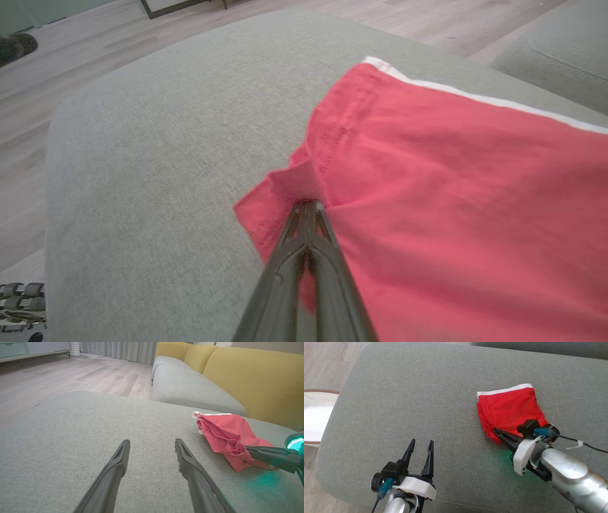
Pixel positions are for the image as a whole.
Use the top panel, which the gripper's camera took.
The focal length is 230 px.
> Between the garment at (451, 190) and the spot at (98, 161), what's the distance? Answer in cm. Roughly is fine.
32
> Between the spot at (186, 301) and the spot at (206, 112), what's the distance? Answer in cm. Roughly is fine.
18
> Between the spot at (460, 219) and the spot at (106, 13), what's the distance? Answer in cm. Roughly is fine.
331
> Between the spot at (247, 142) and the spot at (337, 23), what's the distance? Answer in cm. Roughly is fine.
29
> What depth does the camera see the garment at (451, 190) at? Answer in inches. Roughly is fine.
6
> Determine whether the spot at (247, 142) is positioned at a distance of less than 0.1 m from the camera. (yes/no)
No
